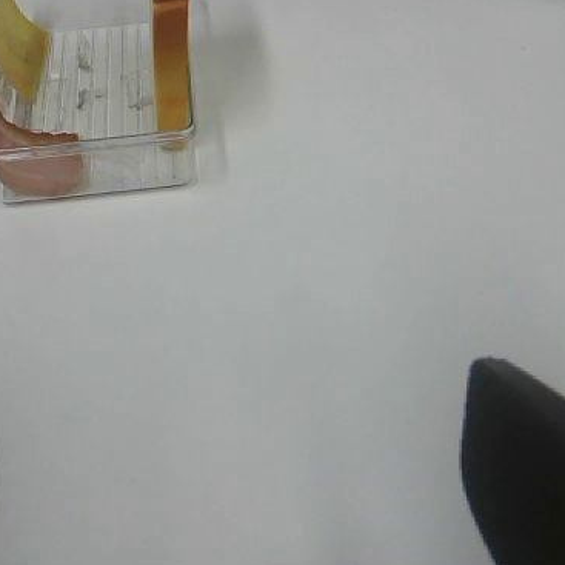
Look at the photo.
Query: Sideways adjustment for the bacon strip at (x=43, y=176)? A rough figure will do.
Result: Left by 97mm
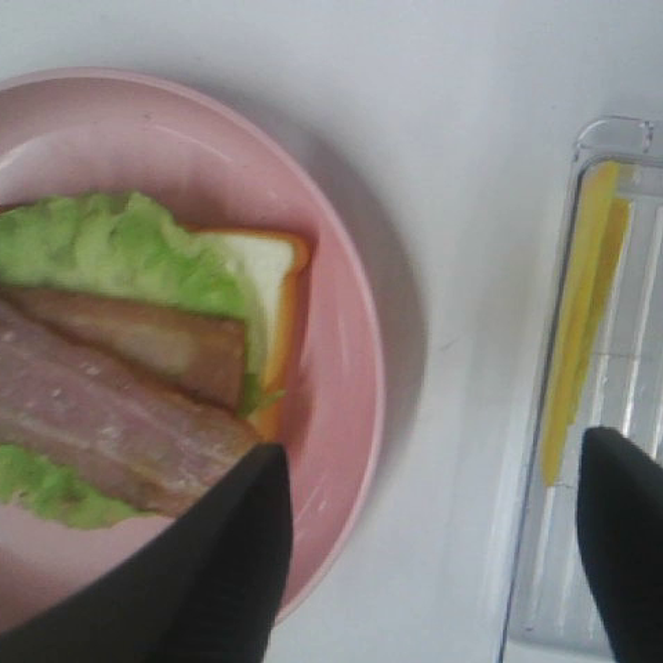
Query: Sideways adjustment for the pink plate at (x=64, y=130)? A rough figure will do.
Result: Left by 133mm
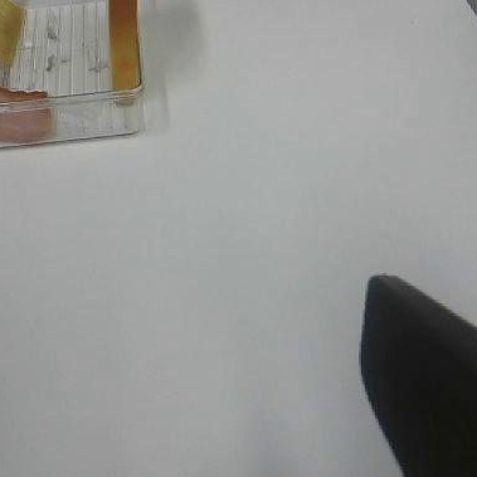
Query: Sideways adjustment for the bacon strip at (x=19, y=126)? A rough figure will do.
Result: Left by 97mm
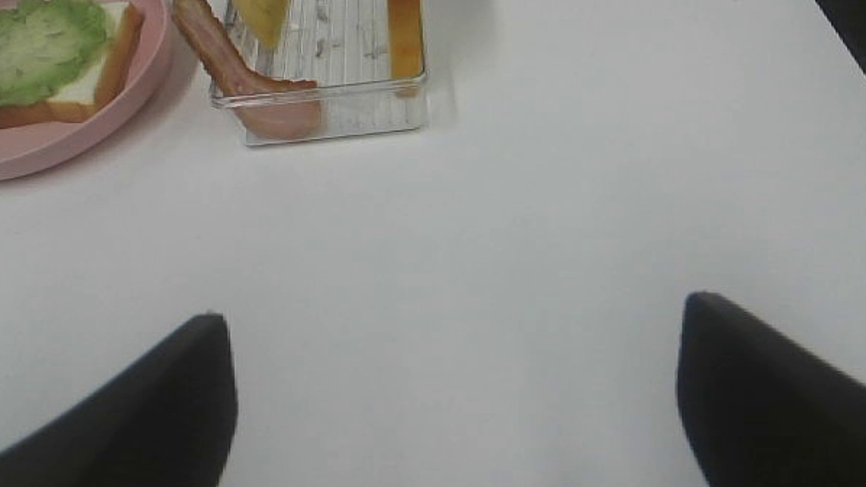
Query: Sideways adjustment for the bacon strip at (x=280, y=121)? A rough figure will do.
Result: Left by 100mm
